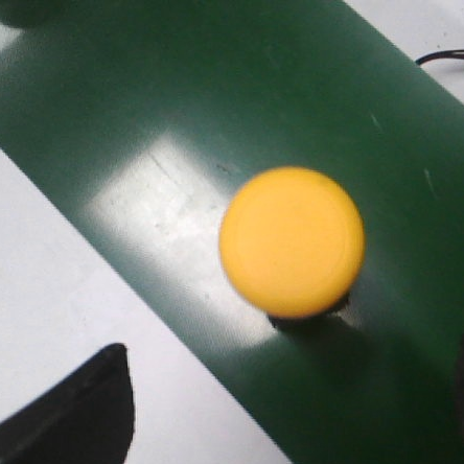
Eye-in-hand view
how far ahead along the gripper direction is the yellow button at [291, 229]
6mm.
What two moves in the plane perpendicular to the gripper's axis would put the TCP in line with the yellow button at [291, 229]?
Left: 3mm and up: 34mm.
